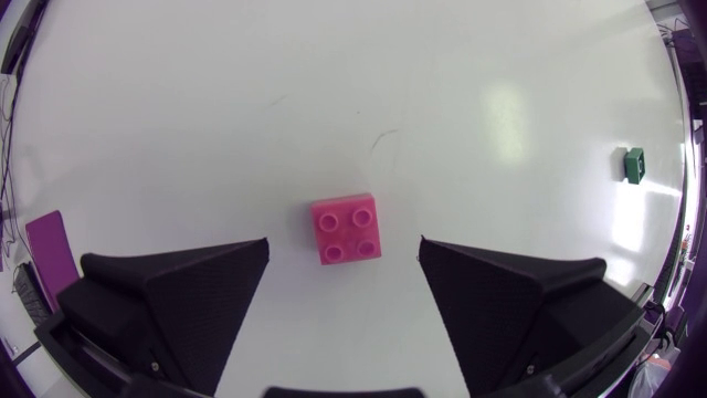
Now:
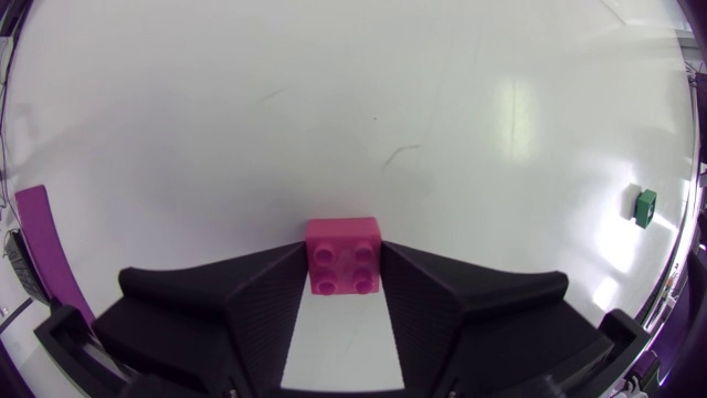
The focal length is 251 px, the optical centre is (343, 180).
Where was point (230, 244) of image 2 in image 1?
[242, 240]
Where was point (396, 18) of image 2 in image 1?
[365, 30]
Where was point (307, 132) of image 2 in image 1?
[303, 129]
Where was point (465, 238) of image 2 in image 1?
[456, 209]
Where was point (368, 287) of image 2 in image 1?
[371, 251]
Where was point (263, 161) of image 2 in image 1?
[268, 159]
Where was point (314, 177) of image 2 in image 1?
[312, 167]
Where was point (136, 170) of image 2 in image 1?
[152, 182]
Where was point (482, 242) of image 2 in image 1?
[473, 212]
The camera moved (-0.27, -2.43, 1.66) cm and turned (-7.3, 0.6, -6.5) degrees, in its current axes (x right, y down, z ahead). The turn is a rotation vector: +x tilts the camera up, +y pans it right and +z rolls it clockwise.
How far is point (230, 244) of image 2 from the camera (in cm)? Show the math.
Same point in image 1: (242, 240)
Lens distortion: too large to triangulate
Depth ≈ 12.4 cm
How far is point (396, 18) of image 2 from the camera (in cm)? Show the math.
Same point in image 1: (365, 30)
Lens distortion: too large to triangulate
Depth ≈ 9.8 cm
